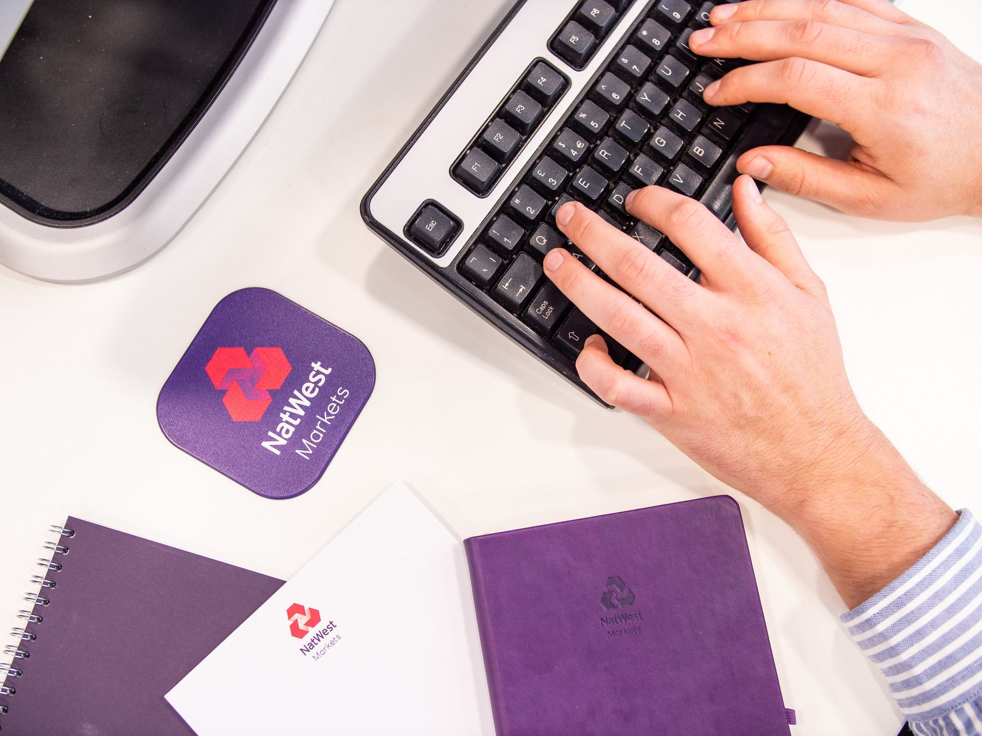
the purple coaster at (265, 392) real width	11 centimeters
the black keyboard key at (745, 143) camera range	49 centimeters
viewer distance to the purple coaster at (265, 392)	47 centimeters
